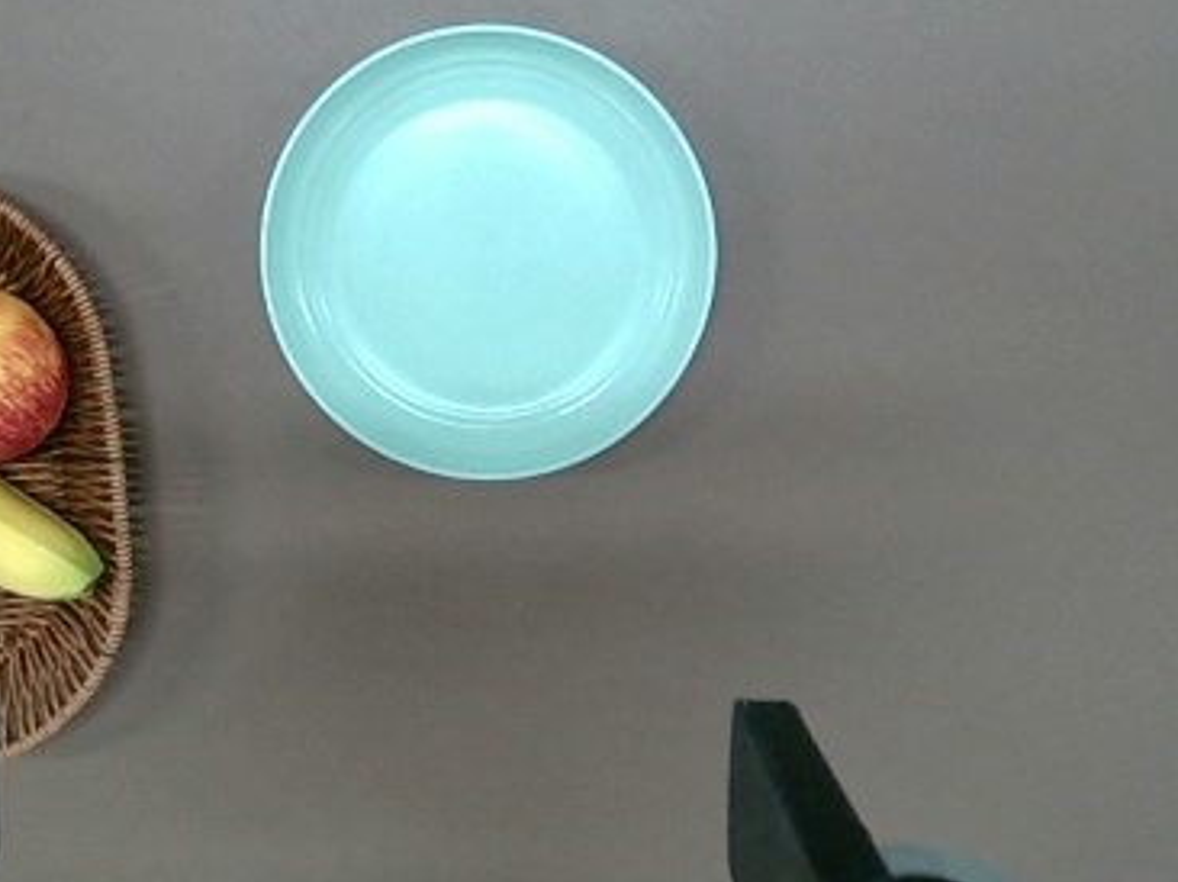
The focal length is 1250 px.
Input: If we cropped this photo down to only its left half, would the part of the brown wicker basket near <37, 658> still be in it?
Output: Yes
Input: If you had to point to where the brown wicker basket near <37, 658> isn't, would you point right or left of centre?
Output: Right
